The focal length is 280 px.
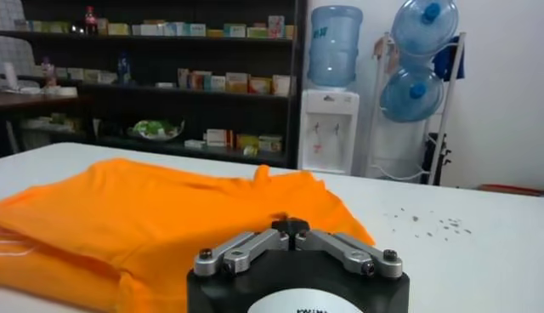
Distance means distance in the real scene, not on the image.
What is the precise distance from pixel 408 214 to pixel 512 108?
1673 millimetres

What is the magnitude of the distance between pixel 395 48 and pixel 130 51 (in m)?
1.769

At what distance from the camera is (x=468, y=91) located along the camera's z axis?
1.616m

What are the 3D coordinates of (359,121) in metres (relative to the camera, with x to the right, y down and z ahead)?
(0.541, -0.235, 1.794)

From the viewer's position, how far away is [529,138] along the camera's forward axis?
1.619 metres

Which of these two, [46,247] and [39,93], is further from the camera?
[39,93]

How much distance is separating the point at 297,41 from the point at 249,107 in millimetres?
533

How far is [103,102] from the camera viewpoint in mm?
2161

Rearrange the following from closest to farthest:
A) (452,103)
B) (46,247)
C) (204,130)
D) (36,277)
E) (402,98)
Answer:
(36,277) → (46,247) → (402,98) → (452,103) → (204,130)

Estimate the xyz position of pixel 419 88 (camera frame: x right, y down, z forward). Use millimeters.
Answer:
(646, -307, 1238)

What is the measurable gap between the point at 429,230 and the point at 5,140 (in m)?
2.160

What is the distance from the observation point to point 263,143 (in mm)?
1851

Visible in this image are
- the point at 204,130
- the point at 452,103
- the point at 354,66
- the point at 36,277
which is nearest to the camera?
the point at 36,277

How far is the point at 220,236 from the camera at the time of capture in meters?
0.351

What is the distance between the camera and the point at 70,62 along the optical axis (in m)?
2.128

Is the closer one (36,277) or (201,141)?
(36,277)

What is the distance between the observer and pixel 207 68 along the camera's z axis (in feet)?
6.249

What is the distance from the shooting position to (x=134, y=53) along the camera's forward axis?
199.0 cm

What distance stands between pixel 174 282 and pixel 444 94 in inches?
63.49

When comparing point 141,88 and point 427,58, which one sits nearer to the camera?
point 427,58

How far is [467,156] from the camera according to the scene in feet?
5.673

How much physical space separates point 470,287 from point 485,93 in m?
1.727

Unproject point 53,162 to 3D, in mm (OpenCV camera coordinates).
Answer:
(-485, 11, 602)
